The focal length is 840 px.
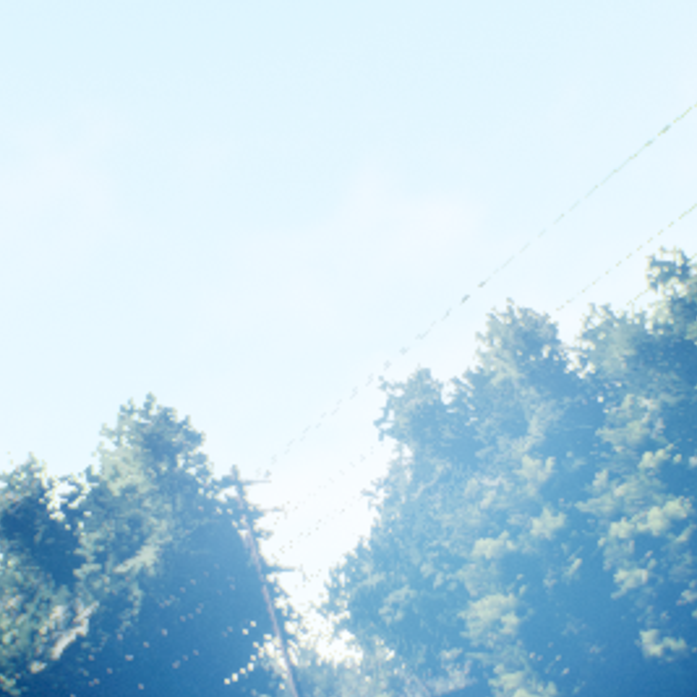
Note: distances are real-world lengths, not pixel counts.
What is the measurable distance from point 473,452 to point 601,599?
22.3 metres

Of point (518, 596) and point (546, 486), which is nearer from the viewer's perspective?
point (518, 596)

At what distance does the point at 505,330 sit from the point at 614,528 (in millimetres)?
16535

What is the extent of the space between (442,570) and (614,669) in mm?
16657

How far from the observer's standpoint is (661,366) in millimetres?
66601

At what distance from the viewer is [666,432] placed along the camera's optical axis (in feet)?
214

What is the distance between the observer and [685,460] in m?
70.1

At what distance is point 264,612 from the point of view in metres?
52.2

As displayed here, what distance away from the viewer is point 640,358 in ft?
220

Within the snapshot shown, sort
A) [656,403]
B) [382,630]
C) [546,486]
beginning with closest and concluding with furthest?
[546,486]
[382,630]
[656,403]

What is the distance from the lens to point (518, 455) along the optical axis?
117ft

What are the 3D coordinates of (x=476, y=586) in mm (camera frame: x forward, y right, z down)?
(31774, 5069, 9547)

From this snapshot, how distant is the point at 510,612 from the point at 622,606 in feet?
16.4

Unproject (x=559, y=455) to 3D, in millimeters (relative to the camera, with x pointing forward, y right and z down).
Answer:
(51309, 13335, 7084)

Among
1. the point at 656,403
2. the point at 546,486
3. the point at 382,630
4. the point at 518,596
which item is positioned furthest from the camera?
the point at 656,403

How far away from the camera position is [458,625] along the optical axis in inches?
2085

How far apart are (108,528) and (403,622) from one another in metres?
22.1

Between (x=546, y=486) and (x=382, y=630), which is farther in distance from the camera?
(x=382, y=630)

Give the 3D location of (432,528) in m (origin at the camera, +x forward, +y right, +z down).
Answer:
(49.31, 5.12, 11.23)

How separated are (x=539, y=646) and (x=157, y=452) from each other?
18.8m

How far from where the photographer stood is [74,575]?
39262mm

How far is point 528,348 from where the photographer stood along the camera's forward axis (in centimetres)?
5031

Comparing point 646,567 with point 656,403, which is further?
point 656,403
